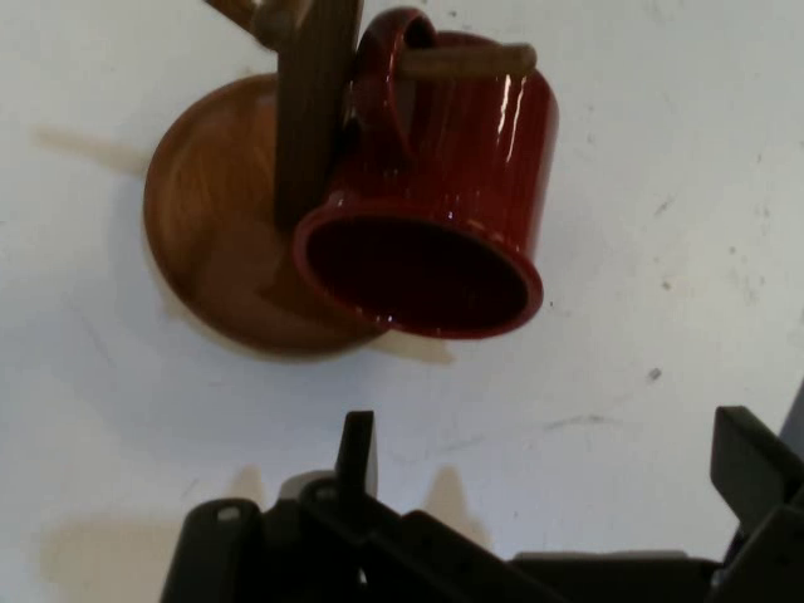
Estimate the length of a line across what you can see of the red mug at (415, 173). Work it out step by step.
Physical span ≈ 7.6 cm
Opposite edges: (346, 149), (541, 216)
Apparent span = √((541 - 346)² + (216 - 149)²) = 206 px
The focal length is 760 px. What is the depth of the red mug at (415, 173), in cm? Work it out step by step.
Depth = focal length · physical span / apparent span = 760 · 7.6 / 206 = 28.0 cm
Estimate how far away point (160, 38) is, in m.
0.416
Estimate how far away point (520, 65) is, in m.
0.228
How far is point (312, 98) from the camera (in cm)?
25.7
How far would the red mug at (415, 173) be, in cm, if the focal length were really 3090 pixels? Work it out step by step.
Depth = focal length · physical span / apparent span = 3090 · 7.6 / 206 = 114.0 cm
